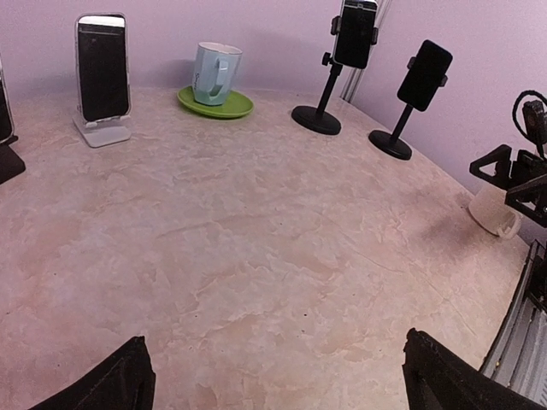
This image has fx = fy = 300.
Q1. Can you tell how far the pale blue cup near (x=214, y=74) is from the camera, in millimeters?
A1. 491 mm

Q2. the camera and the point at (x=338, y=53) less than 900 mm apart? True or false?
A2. true

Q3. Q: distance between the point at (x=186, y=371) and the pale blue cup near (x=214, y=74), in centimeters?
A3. 46.4 cm

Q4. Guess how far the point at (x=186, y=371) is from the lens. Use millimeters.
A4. 187 mm

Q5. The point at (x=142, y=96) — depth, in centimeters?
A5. 51.8 cm

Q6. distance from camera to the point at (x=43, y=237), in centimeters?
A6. 22.7 cm

